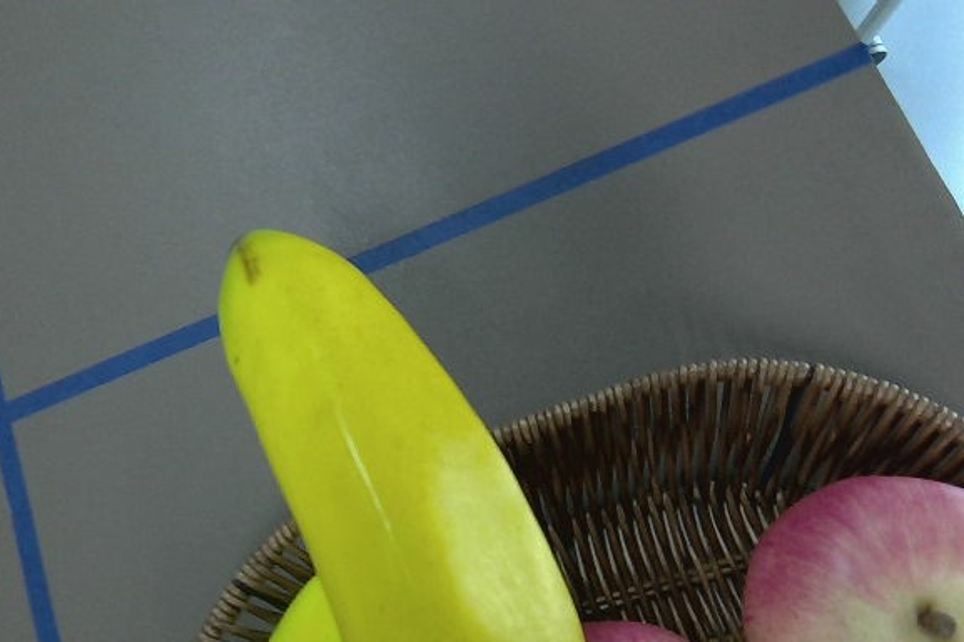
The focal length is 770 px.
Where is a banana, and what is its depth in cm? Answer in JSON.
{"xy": [441, 580], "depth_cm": 13.2}
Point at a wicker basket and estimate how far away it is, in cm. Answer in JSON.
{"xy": [654, 477], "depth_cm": 27.5}
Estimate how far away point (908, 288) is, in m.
0.29
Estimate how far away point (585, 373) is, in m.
0.31
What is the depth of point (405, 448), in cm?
14.1
